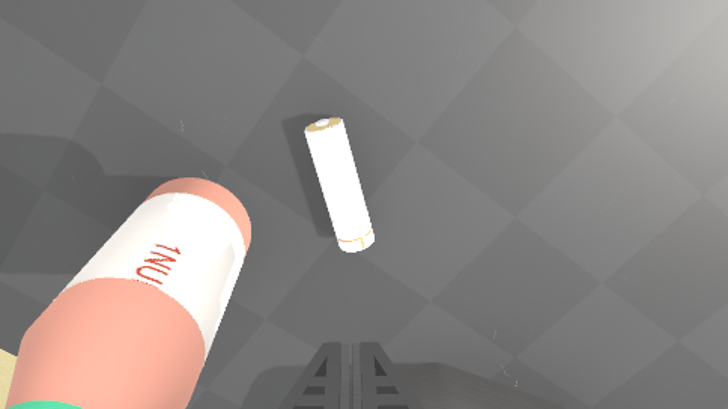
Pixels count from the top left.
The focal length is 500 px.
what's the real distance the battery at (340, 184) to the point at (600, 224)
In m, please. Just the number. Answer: 0.109
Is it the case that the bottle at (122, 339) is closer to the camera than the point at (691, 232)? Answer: Yes.
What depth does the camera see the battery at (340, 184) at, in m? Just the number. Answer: 0.181
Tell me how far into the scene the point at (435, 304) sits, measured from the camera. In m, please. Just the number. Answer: 0.222
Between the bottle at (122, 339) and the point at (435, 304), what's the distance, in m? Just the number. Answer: 0.137
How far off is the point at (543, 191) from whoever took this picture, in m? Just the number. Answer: 0.200
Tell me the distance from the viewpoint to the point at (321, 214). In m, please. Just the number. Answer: 0.202
